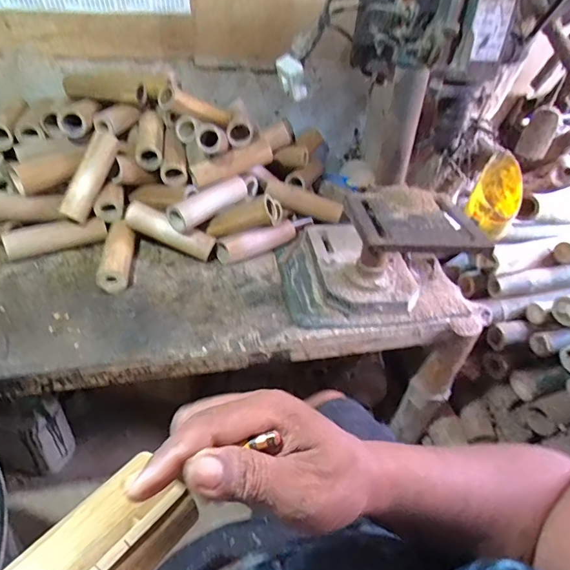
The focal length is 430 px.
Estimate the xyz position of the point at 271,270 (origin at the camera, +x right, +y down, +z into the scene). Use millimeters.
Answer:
(-28, -31, 886)

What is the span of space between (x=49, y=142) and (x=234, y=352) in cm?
63.1

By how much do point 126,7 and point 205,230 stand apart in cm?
53.2

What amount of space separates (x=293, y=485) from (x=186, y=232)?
2.240ft

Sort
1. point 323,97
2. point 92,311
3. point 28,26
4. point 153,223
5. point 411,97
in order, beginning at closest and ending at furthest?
point 411,97
point 92,311
point 153,223
point 28,26
point 323,97

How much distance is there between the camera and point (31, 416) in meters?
0.90

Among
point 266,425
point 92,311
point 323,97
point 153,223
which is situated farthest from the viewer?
point 323,97

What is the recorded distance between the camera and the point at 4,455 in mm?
1004

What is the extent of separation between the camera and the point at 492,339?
0.97 meters

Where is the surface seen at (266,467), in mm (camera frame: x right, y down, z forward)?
(-9, 88, 209)

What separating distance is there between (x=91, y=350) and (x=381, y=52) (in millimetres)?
614

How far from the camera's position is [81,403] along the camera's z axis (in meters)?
1.07

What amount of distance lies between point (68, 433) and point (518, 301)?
3.549 feet

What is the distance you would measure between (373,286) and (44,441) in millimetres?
784

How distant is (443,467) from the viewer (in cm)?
30.0

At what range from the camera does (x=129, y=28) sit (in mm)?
977

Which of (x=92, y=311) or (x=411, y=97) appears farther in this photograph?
(x=92, y=311)

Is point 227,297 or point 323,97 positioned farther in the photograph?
point 323,97

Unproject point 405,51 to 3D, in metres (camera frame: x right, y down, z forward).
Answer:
(0.156, -0.304, 0.557)

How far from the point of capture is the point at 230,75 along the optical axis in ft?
3.54

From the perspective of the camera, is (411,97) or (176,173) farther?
(176,173)

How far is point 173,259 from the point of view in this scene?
878 mm

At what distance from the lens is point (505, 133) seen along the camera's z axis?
149.7 cm
